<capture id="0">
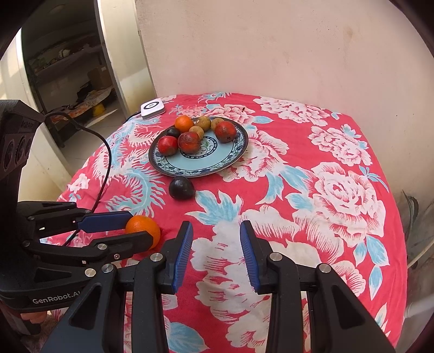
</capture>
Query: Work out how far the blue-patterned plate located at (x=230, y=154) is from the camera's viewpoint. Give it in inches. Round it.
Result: approx. 9 in
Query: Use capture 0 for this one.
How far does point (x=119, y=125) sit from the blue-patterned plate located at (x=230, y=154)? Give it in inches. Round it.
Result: approx. 77 in
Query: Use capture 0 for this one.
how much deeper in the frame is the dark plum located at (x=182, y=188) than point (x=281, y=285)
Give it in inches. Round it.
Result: approx. 5 in
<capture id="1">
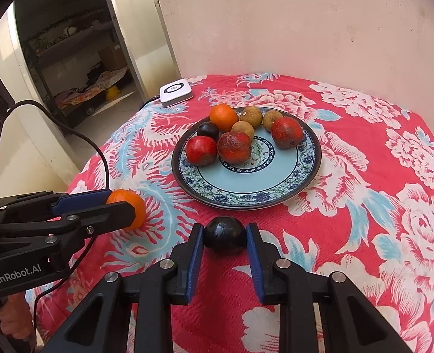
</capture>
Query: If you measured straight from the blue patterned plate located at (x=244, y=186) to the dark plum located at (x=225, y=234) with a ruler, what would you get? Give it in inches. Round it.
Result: approx. 2 in
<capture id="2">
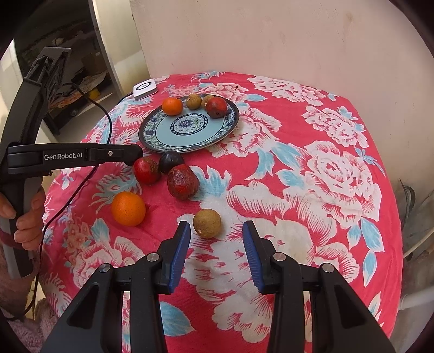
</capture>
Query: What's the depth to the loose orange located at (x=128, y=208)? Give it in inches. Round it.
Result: approx. 5 in
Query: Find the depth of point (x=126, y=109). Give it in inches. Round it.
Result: approx. 12 in
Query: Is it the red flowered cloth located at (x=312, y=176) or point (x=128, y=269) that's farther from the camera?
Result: the red flowered cloth located at (x=312, y=176)
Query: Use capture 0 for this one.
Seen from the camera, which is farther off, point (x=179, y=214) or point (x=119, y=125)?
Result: point (x=119, y=125)
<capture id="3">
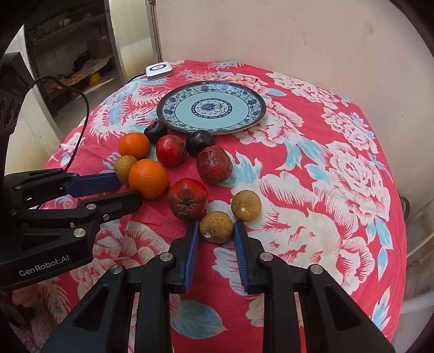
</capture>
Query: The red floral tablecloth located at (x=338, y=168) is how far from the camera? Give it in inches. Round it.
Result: approx. 6 in
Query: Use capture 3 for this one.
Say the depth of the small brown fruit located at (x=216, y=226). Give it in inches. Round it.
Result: approx. 4 in
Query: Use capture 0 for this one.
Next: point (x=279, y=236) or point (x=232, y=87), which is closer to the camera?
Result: point (x=279, y=236)
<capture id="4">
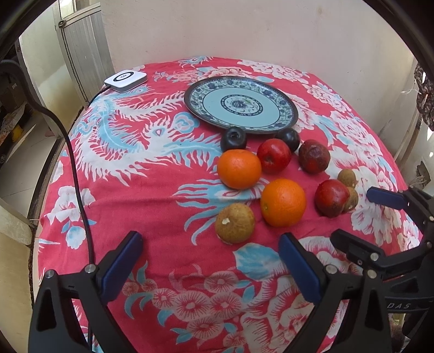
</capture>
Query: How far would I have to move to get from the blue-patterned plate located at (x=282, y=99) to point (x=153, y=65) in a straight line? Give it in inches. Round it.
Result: approx. 11 in
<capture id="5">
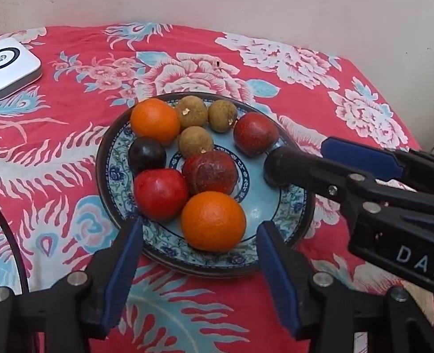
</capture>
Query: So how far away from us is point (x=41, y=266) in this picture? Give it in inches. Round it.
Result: approx. 5 in
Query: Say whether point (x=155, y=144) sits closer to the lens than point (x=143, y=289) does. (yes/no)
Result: no
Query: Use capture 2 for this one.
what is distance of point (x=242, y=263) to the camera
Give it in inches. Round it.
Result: approx. 5 in
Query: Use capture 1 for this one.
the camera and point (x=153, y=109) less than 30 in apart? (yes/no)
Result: yes
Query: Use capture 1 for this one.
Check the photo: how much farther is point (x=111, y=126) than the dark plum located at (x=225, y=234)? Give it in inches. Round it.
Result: approx. 60 in
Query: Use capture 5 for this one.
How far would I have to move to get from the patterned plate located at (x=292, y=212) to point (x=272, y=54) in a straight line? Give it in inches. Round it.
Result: approx. 10 in
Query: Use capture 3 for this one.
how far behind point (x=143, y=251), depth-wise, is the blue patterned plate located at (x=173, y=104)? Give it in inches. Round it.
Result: approx. 4 in
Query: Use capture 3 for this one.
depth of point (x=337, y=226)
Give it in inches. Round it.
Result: approx. 5 in
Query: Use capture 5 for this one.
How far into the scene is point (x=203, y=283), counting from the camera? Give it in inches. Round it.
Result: approx. 6 in
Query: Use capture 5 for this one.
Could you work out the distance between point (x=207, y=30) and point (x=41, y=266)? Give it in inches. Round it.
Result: approx. 13 in
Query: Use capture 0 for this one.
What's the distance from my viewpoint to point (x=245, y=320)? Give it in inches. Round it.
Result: approx. 4 in
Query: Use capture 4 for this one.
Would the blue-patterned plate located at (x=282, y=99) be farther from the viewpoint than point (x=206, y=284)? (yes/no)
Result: yes
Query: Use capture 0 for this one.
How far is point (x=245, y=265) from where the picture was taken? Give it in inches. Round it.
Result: approx. 5 in
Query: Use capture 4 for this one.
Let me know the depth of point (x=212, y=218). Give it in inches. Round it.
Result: approx. 5 in
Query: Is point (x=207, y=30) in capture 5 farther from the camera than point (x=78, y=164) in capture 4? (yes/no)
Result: yes
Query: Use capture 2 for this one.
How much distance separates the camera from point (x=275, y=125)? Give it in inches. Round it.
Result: approx. 9 in
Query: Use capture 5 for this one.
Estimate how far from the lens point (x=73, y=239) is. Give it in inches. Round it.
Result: approx. 5 in
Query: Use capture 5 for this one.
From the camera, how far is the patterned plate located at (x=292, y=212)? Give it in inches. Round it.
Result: approx. 7 in
